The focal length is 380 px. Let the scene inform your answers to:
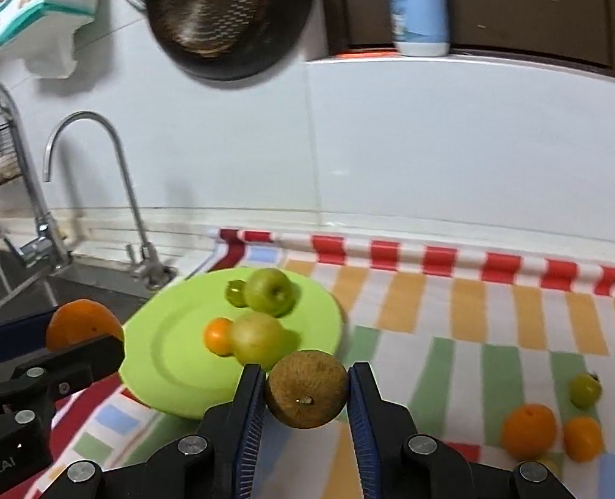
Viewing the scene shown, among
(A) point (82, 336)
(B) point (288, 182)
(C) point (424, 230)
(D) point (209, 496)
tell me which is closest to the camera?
(D) point (209, 496)

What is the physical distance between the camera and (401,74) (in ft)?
1.182

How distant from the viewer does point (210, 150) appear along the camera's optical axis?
1.603ft

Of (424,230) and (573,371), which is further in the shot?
(424,230)

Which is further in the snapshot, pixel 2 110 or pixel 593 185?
pixel 2 110

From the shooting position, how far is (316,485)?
21.6cm

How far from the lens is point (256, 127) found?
45.0cm

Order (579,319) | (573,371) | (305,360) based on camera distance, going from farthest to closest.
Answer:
(579,319) > (573,371) > (305,360)

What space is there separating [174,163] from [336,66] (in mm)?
277

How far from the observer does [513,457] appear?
20.9 cm

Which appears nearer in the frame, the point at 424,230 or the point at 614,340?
the point at 614,340

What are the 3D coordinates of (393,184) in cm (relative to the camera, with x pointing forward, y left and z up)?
(42.4, -9.9, 7.6)

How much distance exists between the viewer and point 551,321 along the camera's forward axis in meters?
0.330

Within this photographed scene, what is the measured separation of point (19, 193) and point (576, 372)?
3.695ft

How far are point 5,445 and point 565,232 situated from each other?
0.493m

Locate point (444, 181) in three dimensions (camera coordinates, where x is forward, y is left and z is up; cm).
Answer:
(40.0, -15.4, 7.8)

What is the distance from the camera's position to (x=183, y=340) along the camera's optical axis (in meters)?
0.359

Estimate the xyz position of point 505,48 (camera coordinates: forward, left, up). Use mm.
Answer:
(356, -233, 243)

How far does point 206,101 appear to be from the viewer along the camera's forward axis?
45.5 centimetres

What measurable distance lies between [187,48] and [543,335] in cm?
49.7

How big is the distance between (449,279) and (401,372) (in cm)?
16.1

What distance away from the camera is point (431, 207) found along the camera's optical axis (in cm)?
41.9

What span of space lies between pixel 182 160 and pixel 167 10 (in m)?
0.220
